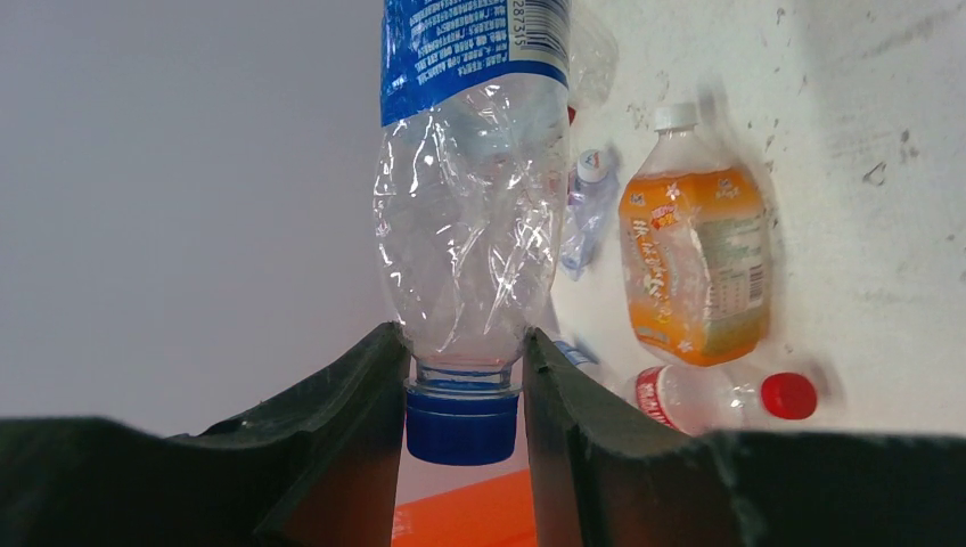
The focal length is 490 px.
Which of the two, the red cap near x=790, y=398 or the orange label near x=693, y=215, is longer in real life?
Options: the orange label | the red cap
the orange label
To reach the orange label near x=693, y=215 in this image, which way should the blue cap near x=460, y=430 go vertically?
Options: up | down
up
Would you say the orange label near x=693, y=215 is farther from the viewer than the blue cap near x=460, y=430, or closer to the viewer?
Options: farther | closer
farther
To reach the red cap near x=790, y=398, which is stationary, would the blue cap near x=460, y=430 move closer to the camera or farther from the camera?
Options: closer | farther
farther
